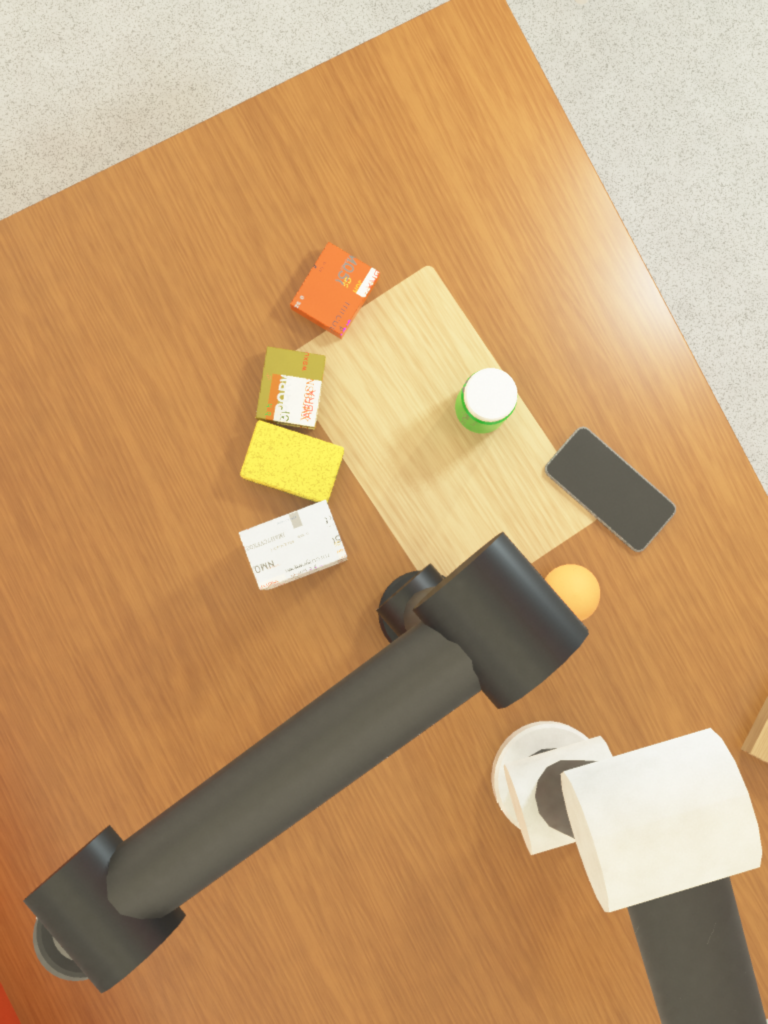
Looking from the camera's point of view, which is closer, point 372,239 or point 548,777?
point 548,777

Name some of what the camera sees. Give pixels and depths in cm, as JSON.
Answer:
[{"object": "phone", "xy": [610, 489], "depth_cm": 148.5}, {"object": "box", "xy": [335, 290], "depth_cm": 147.0}]

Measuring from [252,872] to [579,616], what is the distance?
0.47 metres

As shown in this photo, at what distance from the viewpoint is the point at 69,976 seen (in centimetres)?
98.3

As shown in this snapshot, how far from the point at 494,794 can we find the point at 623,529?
1.119 feet

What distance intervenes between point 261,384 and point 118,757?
0.46 m

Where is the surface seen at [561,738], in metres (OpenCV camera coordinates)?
(0.201, 0.257, 1.439)

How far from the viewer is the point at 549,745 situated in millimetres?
1439

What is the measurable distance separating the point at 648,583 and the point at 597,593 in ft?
0.29

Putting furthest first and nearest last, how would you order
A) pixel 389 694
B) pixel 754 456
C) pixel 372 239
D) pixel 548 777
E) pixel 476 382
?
pixel 754 456
pixel 372 239
pixel 476 382
pixel 548 777
pixel 389 694

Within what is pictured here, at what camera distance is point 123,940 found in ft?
2.77

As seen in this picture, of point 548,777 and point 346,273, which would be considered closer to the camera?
point 548,777

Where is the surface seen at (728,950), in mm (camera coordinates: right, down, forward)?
(238, 303, 877)

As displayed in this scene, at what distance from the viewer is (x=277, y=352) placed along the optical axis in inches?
57.68

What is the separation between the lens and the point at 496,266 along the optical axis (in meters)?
1.50

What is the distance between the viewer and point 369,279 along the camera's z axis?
1472 mm

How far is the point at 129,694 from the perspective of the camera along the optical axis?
1463 millimetres

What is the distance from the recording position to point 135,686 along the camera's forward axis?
1464 mm
